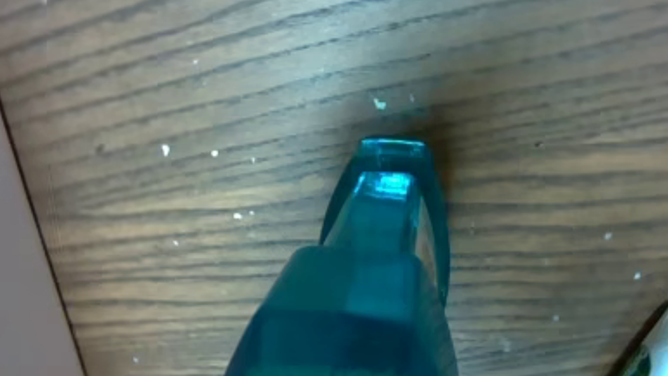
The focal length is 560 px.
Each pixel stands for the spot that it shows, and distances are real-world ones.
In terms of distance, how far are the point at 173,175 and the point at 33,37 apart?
6.3cm

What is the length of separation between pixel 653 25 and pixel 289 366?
157 mm

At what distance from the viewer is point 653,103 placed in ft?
0.564

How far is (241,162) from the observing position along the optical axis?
7.78 inches

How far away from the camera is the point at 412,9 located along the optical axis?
177 millimetres

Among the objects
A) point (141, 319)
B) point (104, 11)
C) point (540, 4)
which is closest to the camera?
point (540, 4)

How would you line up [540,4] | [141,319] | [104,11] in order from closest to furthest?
[540,4] < [104,11] < [141,319]

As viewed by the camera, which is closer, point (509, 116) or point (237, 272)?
point (509, 116)

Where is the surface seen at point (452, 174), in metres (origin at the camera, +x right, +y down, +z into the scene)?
(0.040, -0.004, 0.187)

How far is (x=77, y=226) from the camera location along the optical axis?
0.214 m

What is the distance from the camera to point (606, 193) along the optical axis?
18.1 centimetres

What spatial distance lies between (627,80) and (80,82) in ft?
0.588

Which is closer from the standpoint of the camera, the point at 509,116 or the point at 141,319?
the point at 509,116

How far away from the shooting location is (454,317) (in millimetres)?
200

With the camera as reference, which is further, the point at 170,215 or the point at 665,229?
the point at 170,215

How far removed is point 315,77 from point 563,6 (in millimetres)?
79

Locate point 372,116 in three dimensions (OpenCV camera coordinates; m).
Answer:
(0.013, -0.023, 0.187)

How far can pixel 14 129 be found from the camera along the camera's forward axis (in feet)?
0.679

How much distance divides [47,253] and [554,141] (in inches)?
7.43

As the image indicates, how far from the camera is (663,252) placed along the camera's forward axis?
18.3 cm

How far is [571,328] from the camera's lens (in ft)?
0.640

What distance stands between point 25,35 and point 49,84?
0.017 metres

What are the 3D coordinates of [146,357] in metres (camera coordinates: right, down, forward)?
(-0.074, 0.068, 0.225)
